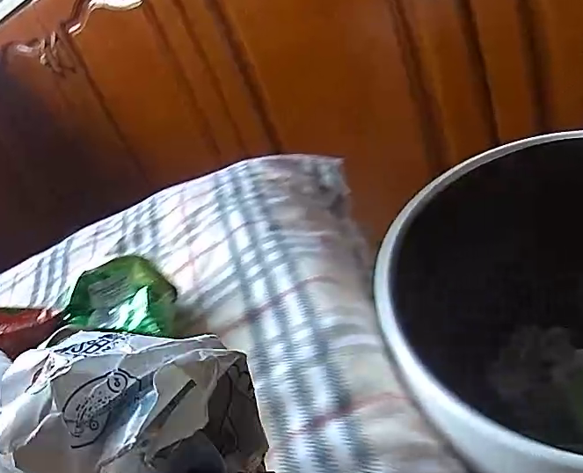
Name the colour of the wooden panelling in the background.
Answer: reddish brown
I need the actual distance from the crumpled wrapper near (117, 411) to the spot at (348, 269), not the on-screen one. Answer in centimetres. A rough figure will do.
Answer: 18
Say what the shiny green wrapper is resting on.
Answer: plaid fabric
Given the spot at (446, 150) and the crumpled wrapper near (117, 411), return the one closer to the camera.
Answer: crumpled wrapper near (117, 411)
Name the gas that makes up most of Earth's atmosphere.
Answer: Nitrogen makes up most of Earth's atmosphere.
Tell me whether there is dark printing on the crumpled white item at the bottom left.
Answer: Yes, there is dark printing on it.
